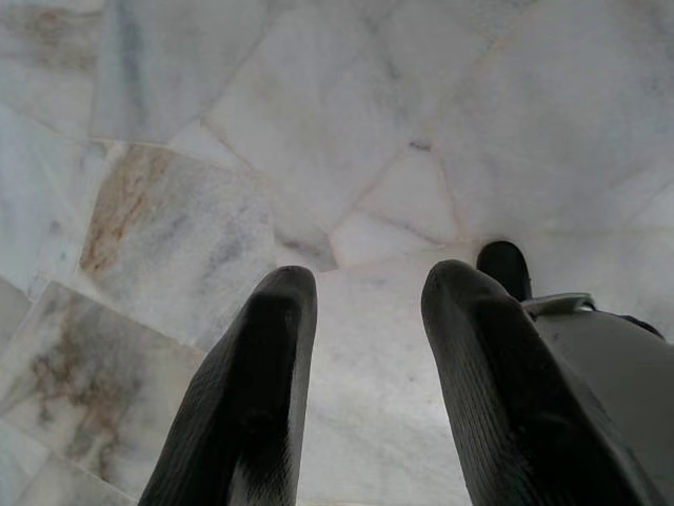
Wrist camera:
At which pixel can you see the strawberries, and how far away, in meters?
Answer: strawberries not visible
Could you estimate how far the surface at (x=419, y=478) is from the camera (meters)?
Answer: 0.671 m
does the marble floor at (x=212, y=125) exceed 0.5 m in distance from the camera
Answer: yes
How far is the surface at (x=36, y=250) away from the surface at (x=427, y=93) (meters)?
Answer: 0.822 m
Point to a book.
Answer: book not visible
